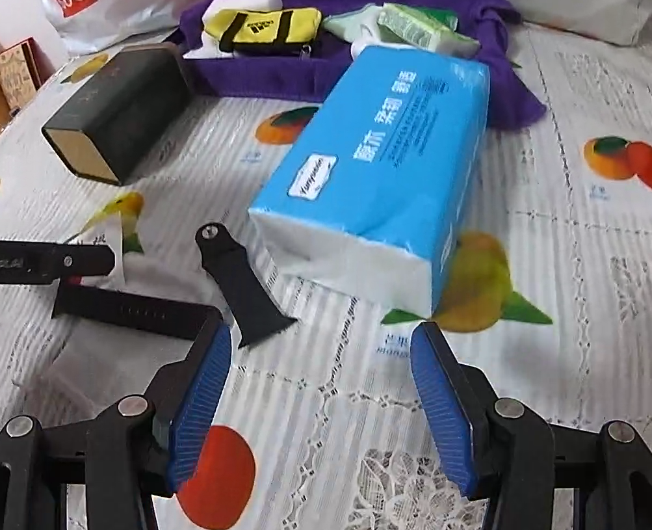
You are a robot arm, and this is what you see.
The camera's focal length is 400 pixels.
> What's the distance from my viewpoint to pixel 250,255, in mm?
Roughly 236 millimetres.
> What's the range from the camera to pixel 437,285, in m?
Roughly 0.180 metres.
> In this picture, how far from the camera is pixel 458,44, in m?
Roughly 0.255 metres.
